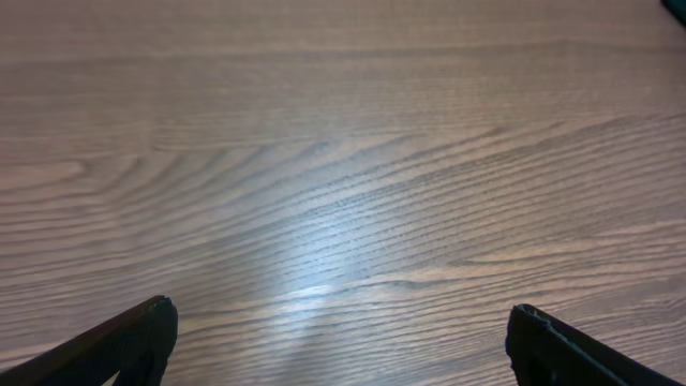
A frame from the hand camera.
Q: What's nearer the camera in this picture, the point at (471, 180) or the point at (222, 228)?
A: the point at (222, 228)
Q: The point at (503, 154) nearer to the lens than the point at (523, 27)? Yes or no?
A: yes
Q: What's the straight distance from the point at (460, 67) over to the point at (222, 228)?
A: approx. 27.9 centimetres
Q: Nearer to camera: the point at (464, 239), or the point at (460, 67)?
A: the point at (464, 239)
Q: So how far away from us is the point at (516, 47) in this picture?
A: approx. 38.0 centimetres
